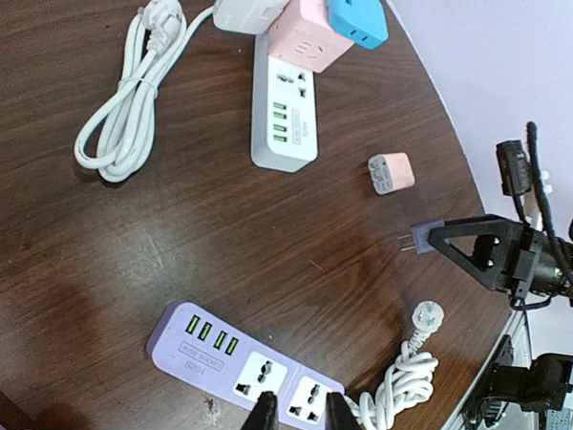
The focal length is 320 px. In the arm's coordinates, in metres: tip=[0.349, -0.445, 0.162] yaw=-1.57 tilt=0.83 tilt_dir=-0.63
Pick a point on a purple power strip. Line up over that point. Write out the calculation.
Purple power strip: pixel (193, 346)
Where the gripper would land: (199, 353)
Offset right in the picture ≈ -0.004 m
Offset up in the picture ≈ 0.005 m
Picture right, in the arm's axes = (cos(yaw), sin(yaw)) = (cos(-1.57), sin(-1.57)) = (0.001, -1.000)
Picture up, in the arm's axes = (-sin(yaw), cos(yaw)) = (1.000, 0.001)
Move = offset right × picture right + offset up × picture up = -0.004 × (0.001, -1.000) + 0.005 × (1.000, 0.001) = (0.005, 0.004) m
Goal = tip + move = (0.349, -0.445) + (0.005, 0.004) = (0.354, -0.441) m
Length of the move = √(0.005² + 0.004²) = 0.006 m
Already lined up (within 0.02 m)? 0.006 < 0.02, so yes
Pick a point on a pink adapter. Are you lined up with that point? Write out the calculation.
Pink adapter: pixel (304, 40)
Where the gripper would land: (199, 353)
Offset right in the picture ≈ 0.053 m
Offset up in the picture ≈ 0.247 m
Picture right, in the arm's axes = (cos(yaw), sin(yaw)) = (cos(-1.57), sin(-1.57)) = (0.001, -1.000)
Picture up, in the arm's axes = (-sin(yaw), cos(yaw)) = (1.000, 0.001)
Move = offset right × picture right + offset up × picture up = 0.053 × (0.001, -1.000) + 0.247 × (1.000, 0.001) = (0.247, -0.053) m
Goal = tip + move = (0.349, -0.445) + (0.247, -0.053) = (0.596, -0.498) m
Length of the move = √(0.247² + (-0.053)²) = 0.253 m
Lined up (within 0.02 m)? 0.253 ≥ 0.02, so no
